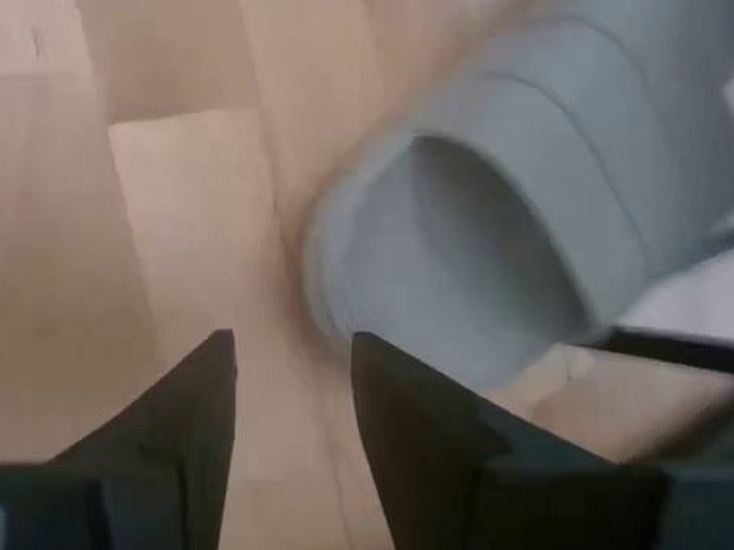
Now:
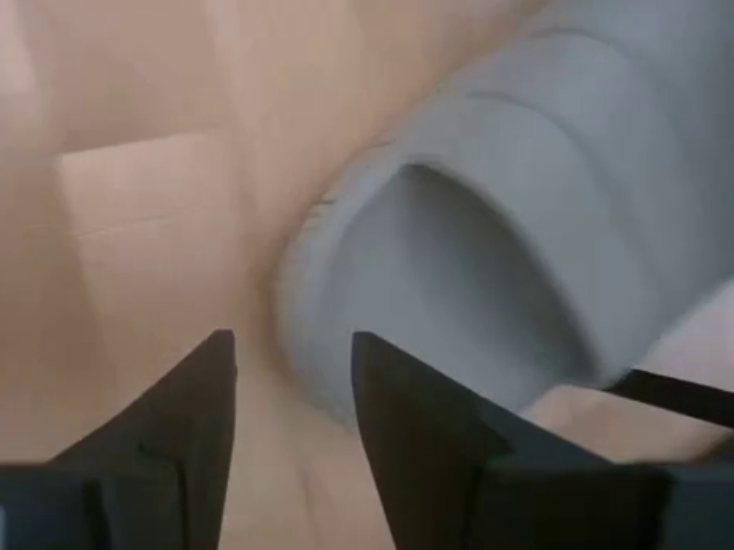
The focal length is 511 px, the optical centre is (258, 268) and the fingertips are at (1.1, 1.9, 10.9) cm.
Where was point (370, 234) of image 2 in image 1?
[387, 201]
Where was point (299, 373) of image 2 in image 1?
[324, 335]
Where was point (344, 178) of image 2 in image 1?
[361, 152]
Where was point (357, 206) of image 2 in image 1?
[375, 174]
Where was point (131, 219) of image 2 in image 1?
[173, 187]
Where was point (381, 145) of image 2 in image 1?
[392, 122]
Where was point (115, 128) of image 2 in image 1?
[160, 102]
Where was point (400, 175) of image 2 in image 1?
[413, 146]
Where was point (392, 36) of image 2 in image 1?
[399, 29]
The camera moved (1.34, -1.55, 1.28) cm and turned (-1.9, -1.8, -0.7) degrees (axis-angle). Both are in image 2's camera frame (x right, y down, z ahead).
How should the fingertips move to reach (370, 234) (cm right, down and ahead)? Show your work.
Same point in image 1: (387, 201)
Lens distortion: small
With the camera's turn undone = (387, 201) rotated by (1.9, 1.8, 0.7) degrees = (406, 185)
Parallax in y = 185 − 234 = -49 px
Pixels from centre = 185 − 268 = -83 px
Depth = (focal length × move down − pixels from centre × move ahead) ÷ parallax = (511 × (-1.55) − (-83) × 1.28) ÷ (-49) = (-792.05 − (-106.24)) ÷ (-49) = -685.81 ÷ (-49) = 14.0 cm
Right of the camera = (x − centre x) × depth ÷ focal length = (370 − 258) × 14.0 ÷ 511 = 3.1 cm
Down from the camera = (y − centre y) × depth ÷ focal length = (234 − 268) × 14.0 ÷ 511 = -0.9 cm
From the fingertips = (right, down, depth) − fingertips = (3.1, -0.9, 14.0) − (1.1, 1.9, 10.9) = (2.0, -2.8, 3.1) cm
Between the fingers? no
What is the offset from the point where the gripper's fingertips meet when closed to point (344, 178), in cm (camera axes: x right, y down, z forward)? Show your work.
Same point in image 1: (361, 152)
Lens distortion: small
With the camera's turn undone = (361, 152) rotated by (1.9, 1.8, 0.7) degrees = (380, 135)
Parallax in y = 135 − 178 = -43 px
Pixels from centre = 135 − 268 = -133 px
Depth = (focal length × move down − pixels from centre × move ahead) ÷ parallax = (511 × (-1.55) − (-133) × 1.28) ÷ (-43) = (-792.05 − (-170.24)) ÷ (-43) = -621.81 ÷ (-43) = 14.5 cm
Right of the camera = (x − centre x) × depth ÷ focal length = (344 − 258) × 14.5 ÷ 511 = 2.4 cm
Down from the camera = (y − centre y) × depth ÷ focal length = (178 − 268) × 14.5 ÷ 511 = -2.6 cm
From the fingertips = (right, down, depth) − fingertips = (2.4, -2.6, 14.5) − (1.1, 1.9, 10.9) = (1.3, -4.5, 3.6) cm
Between the fingers? no
